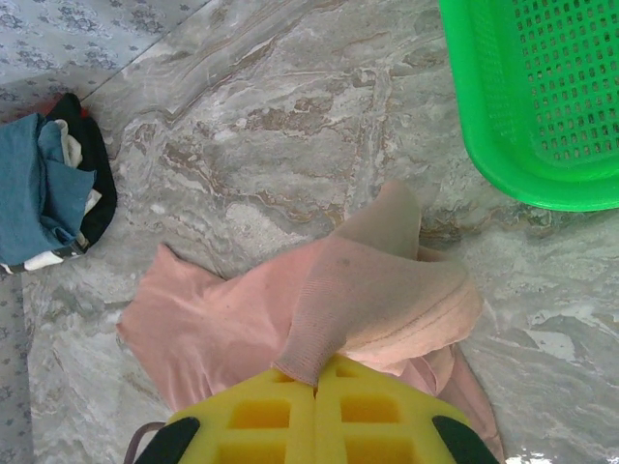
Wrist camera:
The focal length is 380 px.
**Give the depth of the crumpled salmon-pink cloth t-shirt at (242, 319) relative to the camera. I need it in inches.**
17.7

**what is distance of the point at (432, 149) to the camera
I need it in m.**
0.354

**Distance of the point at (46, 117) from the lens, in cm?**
60.2

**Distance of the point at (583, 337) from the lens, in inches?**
11.4

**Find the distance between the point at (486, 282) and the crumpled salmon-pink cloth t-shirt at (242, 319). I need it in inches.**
10.6

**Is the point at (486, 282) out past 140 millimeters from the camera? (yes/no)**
yes

